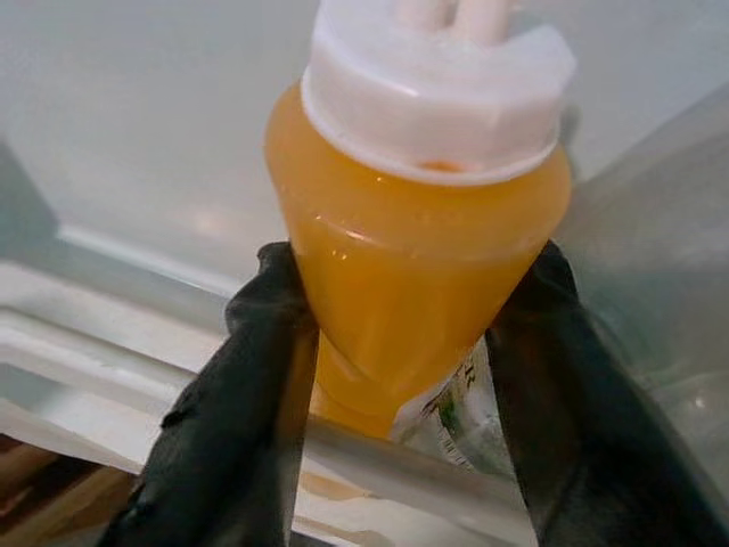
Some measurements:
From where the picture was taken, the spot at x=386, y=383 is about 9 cm away.
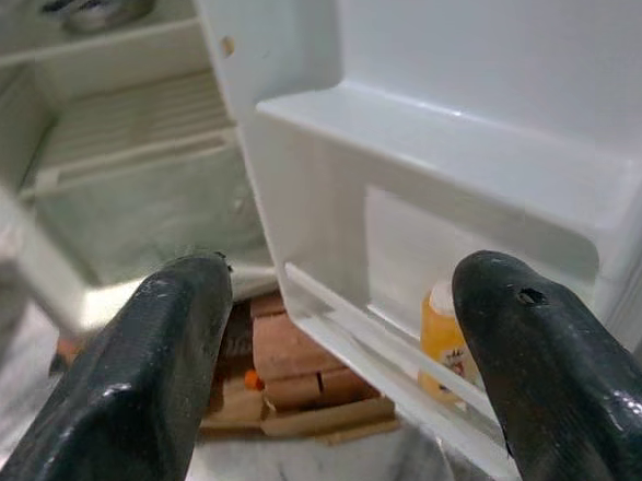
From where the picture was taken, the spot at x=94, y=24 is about 58 cm away.
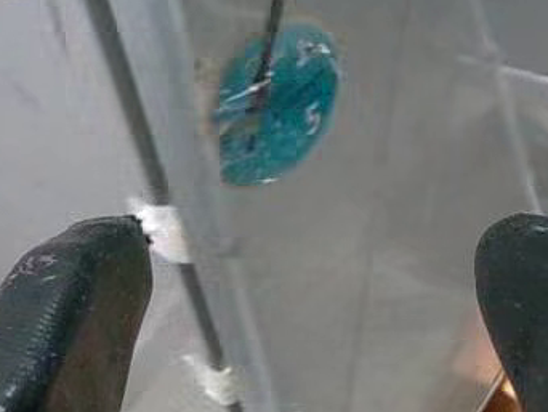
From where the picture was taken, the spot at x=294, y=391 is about 39 cm away.
